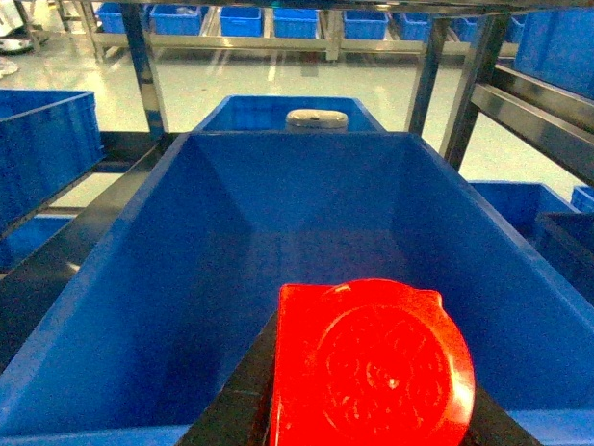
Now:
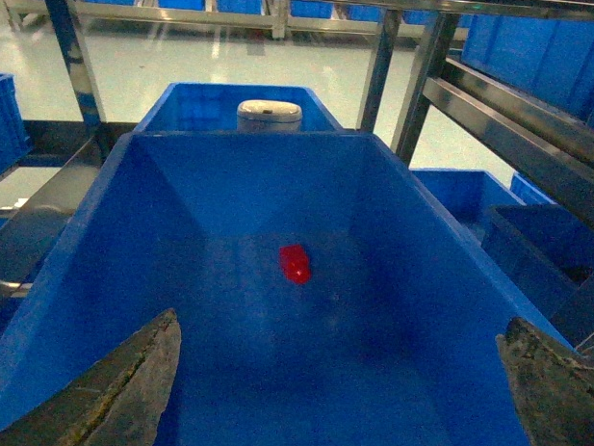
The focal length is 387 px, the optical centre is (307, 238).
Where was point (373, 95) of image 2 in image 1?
[420, 104]
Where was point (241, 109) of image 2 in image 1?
[289, 116]
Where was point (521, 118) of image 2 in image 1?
[573, 118]
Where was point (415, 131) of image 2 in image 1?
[463, 139]
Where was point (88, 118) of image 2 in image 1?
[153, 129]
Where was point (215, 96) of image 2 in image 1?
[267, 107]
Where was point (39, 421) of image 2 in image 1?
on the gripper
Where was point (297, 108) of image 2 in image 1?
[344, 115]
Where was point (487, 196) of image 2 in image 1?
[543, 209]
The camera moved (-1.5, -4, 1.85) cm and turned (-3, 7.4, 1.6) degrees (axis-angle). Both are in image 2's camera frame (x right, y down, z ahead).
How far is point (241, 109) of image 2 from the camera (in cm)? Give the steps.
In image 1: (289, 116)
Lens distortion: small
Without the rotation = (289, 116) rotated by (3, -7.4, -1.6) degrees = (234, 93)
Parallax in y = 93 - 109 = -16 px
Pixels from centre = 93 - 238 = -145 px
Depth = (focal length · move down - pixels from centre · move ahead) / parallax = (387 · (-4) - (-145) · 1.85) / (-16) = (-1548 - (-268.25)) / (-16) = -1279.75 / (-16) = 80.0 cm
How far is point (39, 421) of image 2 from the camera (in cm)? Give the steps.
In image 1: it moves with the camera, so can't triangulate
Depth ≈ 6.3 cm
